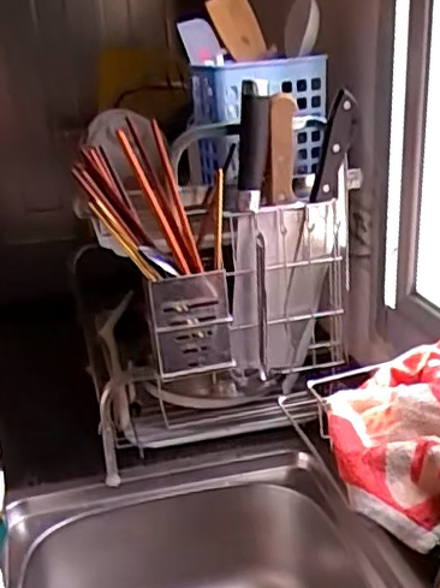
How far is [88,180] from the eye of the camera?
2.290 feet

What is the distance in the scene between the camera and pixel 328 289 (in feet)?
2.738

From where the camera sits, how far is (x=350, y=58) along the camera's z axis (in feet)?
2.572

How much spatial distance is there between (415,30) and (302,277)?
26.3 cm

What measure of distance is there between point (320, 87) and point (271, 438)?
430mm

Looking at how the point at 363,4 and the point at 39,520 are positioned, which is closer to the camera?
the point at 363,4

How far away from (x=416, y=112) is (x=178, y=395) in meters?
0.449

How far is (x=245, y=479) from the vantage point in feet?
2.960

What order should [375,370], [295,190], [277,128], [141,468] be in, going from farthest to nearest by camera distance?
1. [141,468]
2. [295,190]
3. [277,128]
4. [375,370]

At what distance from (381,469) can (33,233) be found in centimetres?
110.1

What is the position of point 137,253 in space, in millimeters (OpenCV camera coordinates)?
(-82, -40, 734)

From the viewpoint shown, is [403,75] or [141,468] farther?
[141,468]

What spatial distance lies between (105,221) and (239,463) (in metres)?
0.364

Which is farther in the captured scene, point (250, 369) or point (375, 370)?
point (250, 369)

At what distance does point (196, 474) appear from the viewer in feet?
2.961

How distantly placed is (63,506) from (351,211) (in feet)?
1.604

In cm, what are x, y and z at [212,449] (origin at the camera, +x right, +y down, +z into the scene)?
(-1.0, 20.1, 93.1)

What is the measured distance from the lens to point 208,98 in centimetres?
82.2

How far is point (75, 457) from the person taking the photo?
4.520 feet

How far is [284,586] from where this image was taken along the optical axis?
35.50 inches

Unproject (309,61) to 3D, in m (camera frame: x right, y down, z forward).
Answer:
(0.092, -0.237, 0.779)

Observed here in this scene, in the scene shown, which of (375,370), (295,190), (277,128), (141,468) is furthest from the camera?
(141,468)

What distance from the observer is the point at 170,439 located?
36.61 inches
